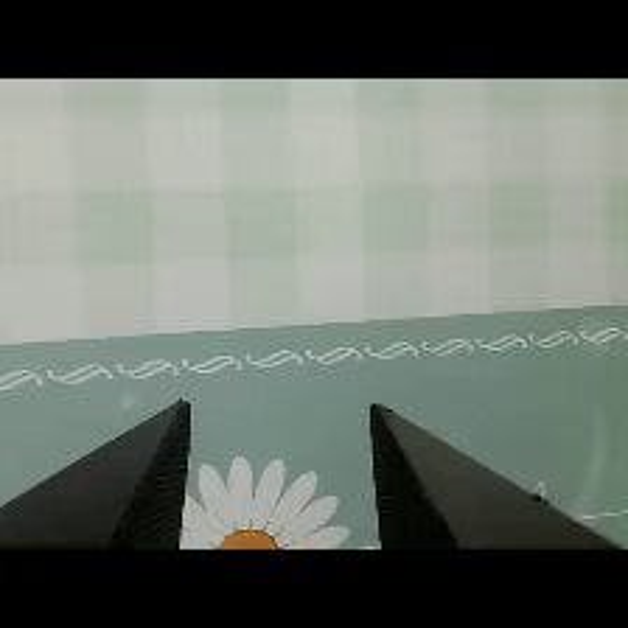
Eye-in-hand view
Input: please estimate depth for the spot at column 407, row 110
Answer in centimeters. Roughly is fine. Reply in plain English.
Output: 39 cm or so.
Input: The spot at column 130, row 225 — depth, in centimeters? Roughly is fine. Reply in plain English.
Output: Maybe 36 cm.
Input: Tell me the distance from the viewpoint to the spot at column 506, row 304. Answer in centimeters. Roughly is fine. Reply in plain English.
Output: It's roughly 40 cm from the lens.
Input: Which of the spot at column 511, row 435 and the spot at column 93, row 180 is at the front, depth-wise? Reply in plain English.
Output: The spot at column 93, row 180 is nearer.
